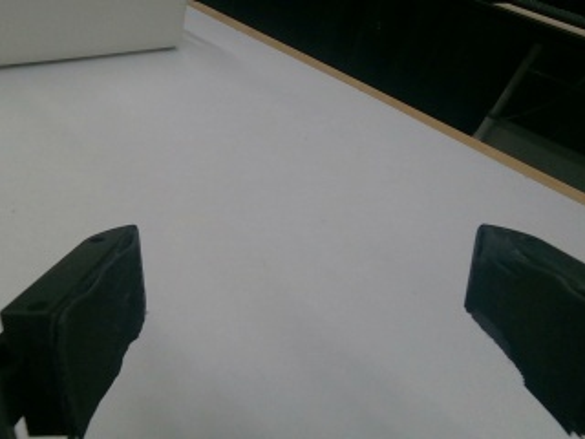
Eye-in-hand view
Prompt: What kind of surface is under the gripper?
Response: A plain white tabletop

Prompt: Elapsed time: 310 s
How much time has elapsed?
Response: 310 seconds have elapsed.

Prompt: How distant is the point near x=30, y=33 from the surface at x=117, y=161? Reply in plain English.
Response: The distance is about 14.5cm.

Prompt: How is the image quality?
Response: The image is rather dim and slightly soft and grainy.

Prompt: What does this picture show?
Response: Two dark gripper fingers reach over a mostly empty white surface with a light brown edge, and part of a pale, flat-sided object is visible at the top left.

